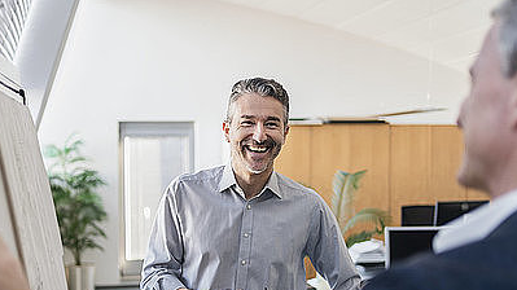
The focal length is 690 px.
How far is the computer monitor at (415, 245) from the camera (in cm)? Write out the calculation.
Endpoints: (384, 229), (440, 229)
True size ≈ 32.2 cm
Size in pixels = 440 - 384 = 56 px
Distance from the camera = focal length * true size / size in pixels = 690 * 32.2 / 56 = 396.8 cm
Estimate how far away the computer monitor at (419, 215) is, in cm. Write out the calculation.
Endpoints: (400, 215), (434, 215)
True size ≈ 34.9 cm
Size in pixels = 434 - 400 = 34 px
Distance from the camera = focal length * true size / size in pixels = 690 * 34.9 / 34 = 708.3 cm
